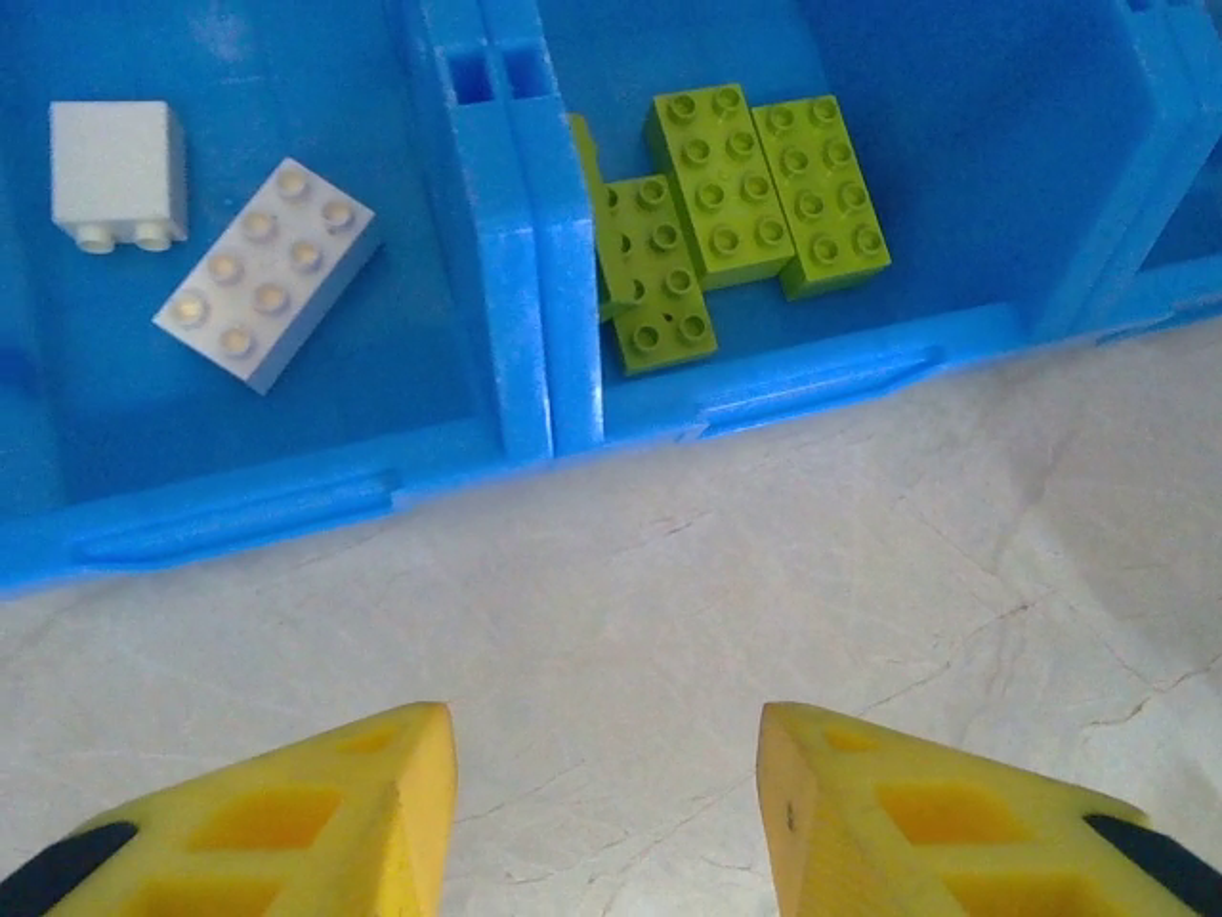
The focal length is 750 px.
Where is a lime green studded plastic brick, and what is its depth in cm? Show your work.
Pixel: (804, 134)
Opposite edges: (806, 99), (838, 287)
Size in pixels = sqrt((838 - 806)^2 + (287 - 99)^2) = 191 px
Physical size: about 6.6 cm
Distance = focal length * physical size / size in pixels = 750 * 6.6 / 191 = 25.9 cm
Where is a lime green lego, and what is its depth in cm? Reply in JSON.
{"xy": [663, 329], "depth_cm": 24.5}
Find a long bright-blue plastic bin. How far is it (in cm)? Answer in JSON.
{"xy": [1037, 134], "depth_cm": 19.2}
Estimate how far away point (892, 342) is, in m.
0.207
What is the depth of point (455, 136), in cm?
13.9
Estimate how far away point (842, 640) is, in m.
0.249
